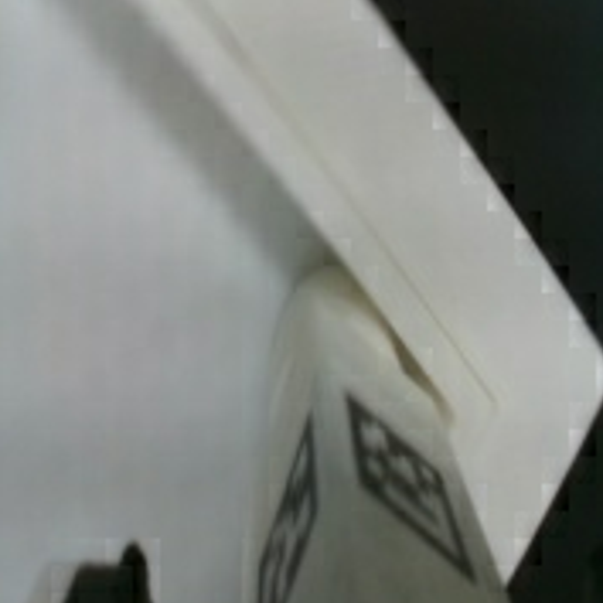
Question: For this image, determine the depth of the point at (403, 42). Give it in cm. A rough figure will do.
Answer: About 13 cm.

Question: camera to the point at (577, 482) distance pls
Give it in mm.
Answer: About 156 mm.

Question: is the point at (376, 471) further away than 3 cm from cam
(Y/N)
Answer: Y.

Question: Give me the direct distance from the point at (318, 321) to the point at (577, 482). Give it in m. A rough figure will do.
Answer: About 0.09 m.

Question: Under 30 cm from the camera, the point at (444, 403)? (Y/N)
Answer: Y.

